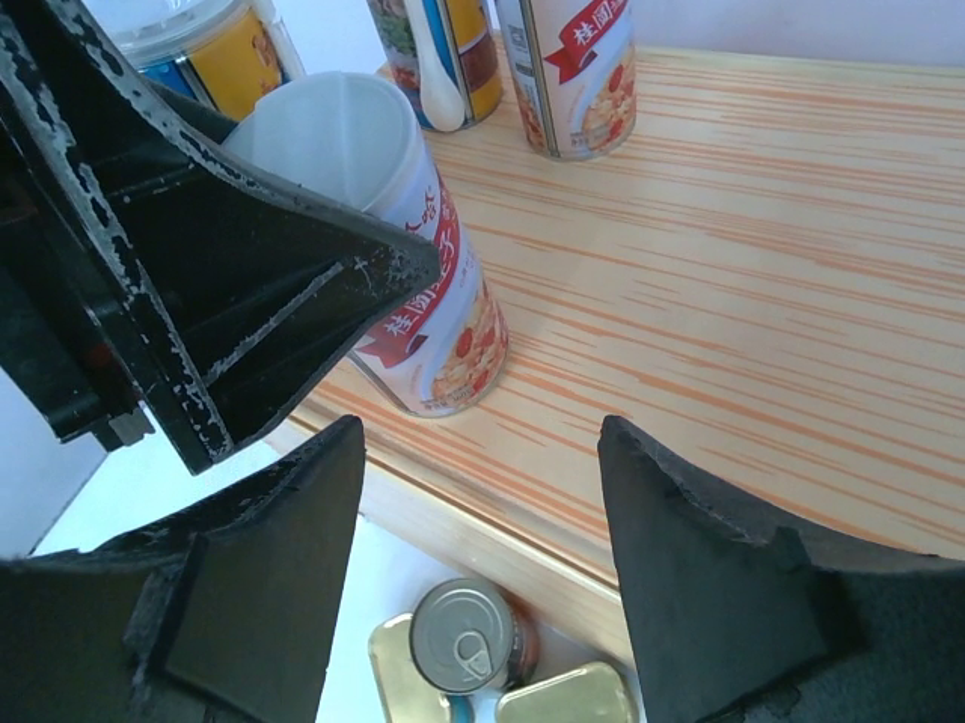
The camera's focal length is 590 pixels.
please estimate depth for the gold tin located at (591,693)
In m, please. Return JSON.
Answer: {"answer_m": 0.415}
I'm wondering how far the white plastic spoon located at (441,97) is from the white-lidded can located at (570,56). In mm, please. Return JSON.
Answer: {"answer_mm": 87}
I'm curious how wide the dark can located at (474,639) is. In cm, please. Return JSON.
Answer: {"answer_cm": 9.4}
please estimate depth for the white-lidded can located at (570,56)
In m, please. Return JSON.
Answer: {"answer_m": 0.277}
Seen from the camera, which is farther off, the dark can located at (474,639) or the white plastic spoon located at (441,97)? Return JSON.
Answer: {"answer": "dark can"}
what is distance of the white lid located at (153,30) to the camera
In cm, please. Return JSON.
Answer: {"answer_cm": 19.6}
